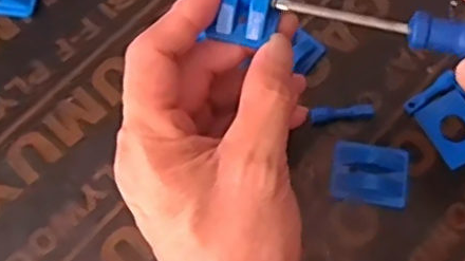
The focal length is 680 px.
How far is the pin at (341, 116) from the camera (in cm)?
40.5
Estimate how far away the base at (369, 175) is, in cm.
39.0
